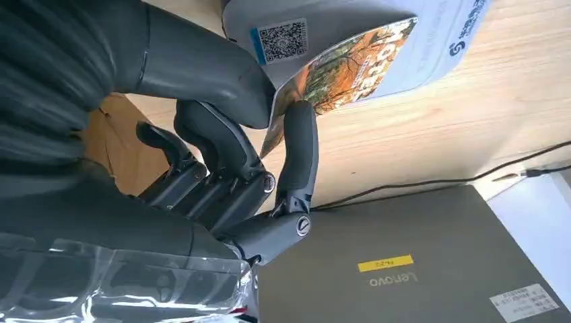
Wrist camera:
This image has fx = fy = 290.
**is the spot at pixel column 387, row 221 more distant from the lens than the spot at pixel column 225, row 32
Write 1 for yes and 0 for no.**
1

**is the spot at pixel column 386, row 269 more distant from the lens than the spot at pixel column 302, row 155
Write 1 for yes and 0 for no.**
1

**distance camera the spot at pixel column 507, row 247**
around 15.4 inches

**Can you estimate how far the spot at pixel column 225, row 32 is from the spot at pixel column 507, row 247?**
around 17.8 inches

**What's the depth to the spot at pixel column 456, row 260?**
around 15.3 inches

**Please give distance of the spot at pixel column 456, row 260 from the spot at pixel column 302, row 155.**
around 14.3 inches

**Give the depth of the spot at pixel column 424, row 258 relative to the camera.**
around 15.6 inches

